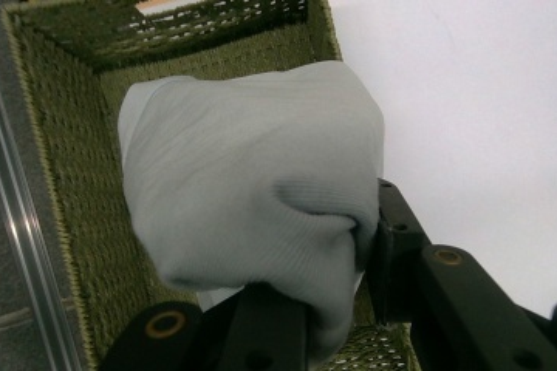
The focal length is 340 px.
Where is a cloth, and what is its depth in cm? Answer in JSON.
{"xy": [252, 161], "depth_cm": 7.5}
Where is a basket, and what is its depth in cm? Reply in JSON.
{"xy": [90, 48], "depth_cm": 33.9}
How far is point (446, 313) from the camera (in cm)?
6.1
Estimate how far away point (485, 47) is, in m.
0.40
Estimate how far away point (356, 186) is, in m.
0.08
